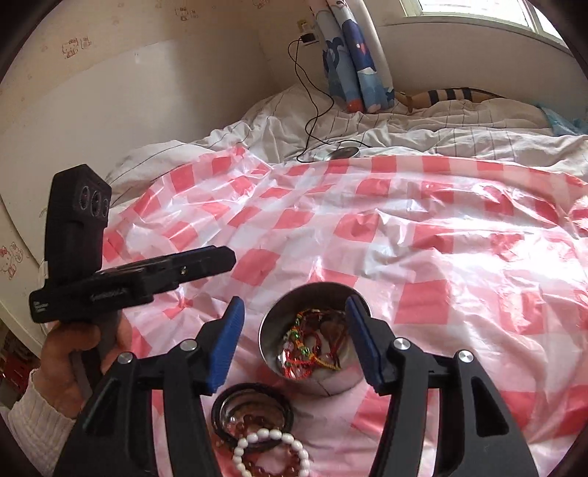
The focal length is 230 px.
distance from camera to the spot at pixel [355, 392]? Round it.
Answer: About 16 cm from the camera.
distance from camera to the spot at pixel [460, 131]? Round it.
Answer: About 43 cm from the camera.
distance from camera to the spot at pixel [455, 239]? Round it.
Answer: About 24 cm from the camera.
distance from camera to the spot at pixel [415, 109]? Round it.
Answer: About 62 cm from the camera.
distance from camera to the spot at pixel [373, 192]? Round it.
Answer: About 36 cm from the camera.
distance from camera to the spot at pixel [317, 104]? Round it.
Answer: About 70 cm from the camera.
